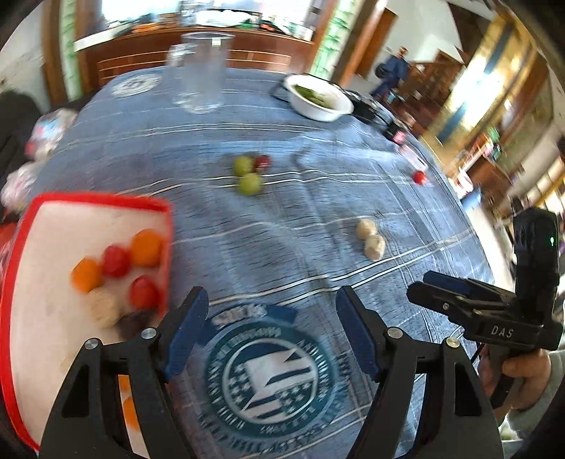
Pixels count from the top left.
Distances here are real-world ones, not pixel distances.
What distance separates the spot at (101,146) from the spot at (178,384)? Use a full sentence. Taking depth into account, the spot at (101,146) and the spot at (178,384) are 0.337 metres apart.
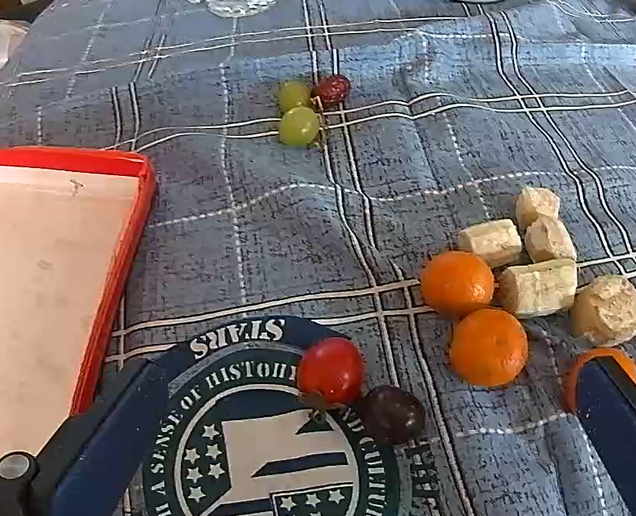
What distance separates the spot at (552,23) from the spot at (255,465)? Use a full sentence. Taking depth into account, the spot at (552,23) and the spot at (255,465) are 0.432 metres apart.
